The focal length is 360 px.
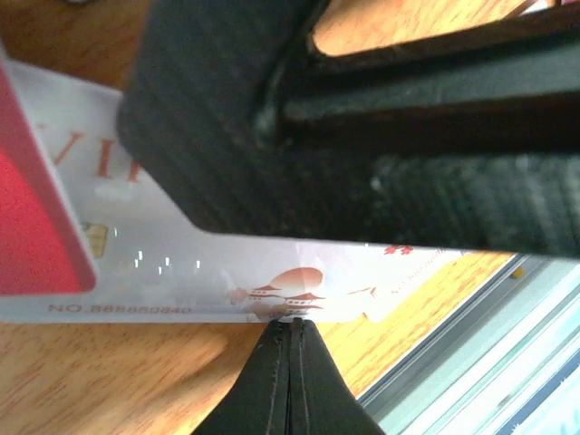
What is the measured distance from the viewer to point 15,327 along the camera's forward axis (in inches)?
2.65

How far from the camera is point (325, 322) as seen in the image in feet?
0.330

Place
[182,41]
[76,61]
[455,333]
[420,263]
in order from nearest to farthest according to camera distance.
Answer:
1. [182,41]
2. [76,61]
3. [420,263]
4. [455,333]

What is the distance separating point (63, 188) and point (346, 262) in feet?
0.219

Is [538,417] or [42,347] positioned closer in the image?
[42,347]

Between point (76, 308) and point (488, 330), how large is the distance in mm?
155

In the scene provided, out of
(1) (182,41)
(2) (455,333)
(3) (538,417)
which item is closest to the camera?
(1) (182,41)

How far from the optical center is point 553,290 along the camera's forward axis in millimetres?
152

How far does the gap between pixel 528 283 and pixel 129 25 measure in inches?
6.97

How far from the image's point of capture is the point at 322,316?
0.099 m

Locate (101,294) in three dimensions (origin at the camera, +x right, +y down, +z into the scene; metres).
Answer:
(-0.038, 0.016, 0.071)

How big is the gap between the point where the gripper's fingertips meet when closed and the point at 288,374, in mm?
27

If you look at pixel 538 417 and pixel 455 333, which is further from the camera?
pixel 538 417

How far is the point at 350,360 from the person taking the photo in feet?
0.370

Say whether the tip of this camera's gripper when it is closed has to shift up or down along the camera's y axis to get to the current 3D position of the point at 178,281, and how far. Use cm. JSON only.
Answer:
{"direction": "up", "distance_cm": 1.9}

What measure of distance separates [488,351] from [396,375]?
39mm

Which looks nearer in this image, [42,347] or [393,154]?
[393,154]

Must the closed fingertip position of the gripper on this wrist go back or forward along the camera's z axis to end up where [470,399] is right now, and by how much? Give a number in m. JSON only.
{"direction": "forward", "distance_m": 0.055}

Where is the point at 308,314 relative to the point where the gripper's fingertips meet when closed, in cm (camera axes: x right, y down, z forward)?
(0.5, -0.7, 0.1)

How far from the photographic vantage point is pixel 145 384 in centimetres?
8.4

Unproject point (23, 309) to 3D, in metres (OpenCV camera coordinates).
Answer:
(-0.050, 0.018, 0.067)

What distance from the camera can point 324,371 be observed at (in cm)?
6.6

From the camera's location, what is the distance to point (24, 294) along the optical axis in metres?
0.066

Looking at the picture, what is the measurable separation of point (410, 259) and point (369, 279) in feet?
0.050

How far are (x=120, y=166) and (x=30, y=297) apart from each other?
30 mm

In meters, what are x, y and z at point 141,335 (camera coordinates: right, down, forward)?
(-0.033, 0.027, 0.079)

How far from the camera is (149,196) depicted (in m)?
0.069
